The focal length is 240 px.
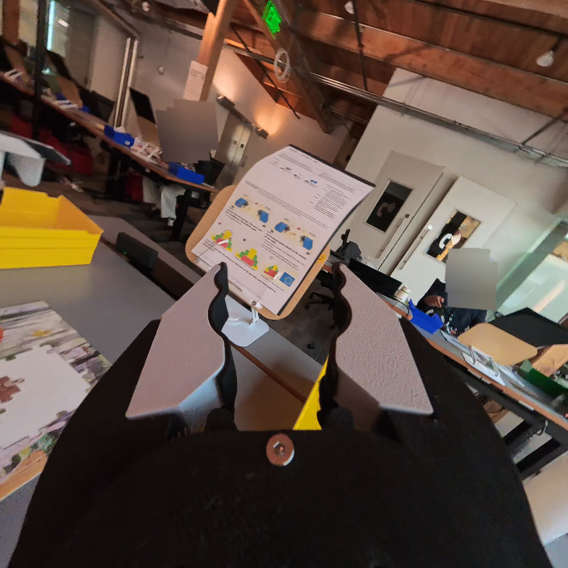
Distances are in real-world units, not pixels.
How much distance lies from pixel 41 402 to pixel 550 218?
5252 mm

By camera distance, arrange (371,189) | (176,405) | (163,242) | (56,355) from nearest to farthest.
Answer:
(176,405)
(56,355)
(371,189)
(163,242)

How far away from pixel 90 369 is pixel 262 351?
0.358 metres

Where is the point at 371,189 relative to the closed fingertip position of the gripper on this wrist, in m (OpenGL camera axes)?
(0.228, 0.231, -0.461)

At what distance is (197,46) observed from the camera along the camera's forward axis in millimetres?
4717

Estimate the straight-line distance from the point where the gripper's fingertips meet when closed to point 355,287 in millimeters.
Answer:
58

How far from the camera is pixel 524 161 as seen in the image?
338.6 cm

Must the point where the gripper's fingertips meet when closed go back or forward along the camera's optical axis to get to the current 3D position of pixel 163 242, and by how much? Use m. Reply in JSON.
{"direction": "forward", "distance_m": 2.430}

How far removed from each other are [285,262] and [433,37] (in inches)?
170.57

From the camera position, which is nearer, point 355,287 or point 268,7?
point 355,287

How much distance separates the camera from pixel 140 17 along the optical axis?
4.890m

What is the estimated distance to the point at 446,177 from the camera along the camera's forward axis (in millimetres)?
3769

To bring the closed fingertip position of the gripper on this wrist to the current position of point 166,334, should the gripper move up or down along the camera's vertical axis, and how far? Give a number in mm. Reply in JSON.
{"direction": "down", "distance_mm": 31}

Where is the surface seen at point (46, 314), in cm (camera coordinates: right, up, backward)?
(-44.3, -5.6, -44.4)

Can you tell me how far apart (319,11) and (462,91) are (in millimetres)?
2422

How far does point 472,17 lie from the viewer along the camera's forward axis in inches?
99.70

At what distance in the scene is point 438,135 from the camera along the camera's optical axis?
146.45 inches

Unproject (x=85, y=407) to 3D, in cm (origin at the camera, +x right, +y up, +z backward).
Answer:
(-5.2, -3.2, -6.2)

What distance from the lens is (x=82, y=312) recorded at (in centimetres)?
48.5

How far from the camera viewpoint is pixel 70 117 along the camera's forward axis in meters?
2.487

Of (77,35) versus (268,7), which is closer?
(268,7)

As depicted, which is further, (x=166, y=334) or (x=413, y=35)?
(x=413, y=35)

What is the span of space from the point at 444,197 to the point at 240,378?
14.645ft

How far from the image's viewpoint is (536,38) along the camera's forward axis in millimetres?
2418

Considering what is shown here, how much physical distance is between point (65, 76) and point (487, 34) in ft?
15.190

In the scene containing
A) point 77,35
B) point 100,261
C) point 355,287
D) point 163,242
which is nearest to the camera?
point 355,287

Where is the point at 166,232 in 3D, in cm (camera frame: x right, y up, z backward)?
(-139.9, 60.7, -283.5)
